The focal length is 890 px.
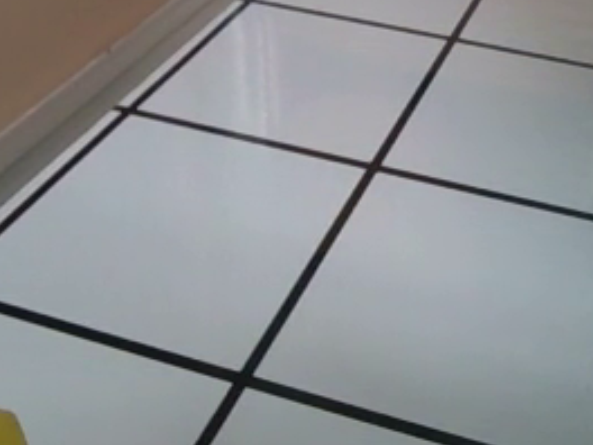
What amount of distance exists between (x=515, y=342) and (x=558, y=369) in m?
0.015

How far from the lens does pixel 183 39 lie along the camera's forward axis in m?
0.404

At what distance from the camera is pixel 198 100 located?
1.170 ft

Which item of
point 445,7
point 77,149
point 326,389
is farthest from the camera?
point 445,7

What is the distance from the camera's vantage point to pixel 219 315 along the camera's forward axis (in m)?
0.269

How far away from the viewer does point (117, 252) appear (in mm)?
292

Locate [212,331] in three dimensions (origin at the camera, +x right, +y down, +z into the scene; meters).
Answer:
(-0.023, 0.030, 0.264)

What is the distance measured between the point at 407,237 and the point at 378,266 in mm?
16

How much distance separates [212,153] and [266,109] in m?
0.034

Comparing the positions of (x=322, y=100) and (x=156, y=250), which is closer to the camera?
(x=156, y=250)

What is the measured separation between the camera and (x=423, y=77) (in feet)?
1.190

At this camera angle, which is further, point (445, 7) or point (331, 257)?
point (445, 7)

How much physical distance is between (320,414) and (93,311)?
3.00 inches

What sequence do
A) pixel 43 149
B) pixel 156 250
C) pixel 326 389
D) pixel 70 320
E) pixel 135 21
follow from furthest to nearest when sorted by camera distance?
pixel 135 21 → pixel 43 149 → pixel 156 250 → pixel 70 320 → pixel 326 389

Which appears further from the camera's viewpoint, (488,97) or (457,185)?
(488,97)

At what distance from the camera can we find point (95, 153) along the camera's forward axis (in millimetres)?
333

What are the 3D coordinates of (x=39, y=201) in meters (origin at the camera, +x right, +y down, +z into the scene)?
(-0.083, -0.008, 0.313)

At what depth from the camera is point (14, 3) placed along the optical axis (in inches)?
15.69

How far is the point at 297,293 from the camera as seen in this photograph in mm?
274

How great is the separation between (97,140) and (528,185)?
0.157m

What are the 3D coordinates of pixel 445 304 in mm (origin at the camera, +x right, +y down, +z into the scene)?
(45, 24, 265)

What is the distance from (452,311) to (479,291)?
12 millimetres

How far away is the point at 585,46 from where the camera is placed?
37.6 cm
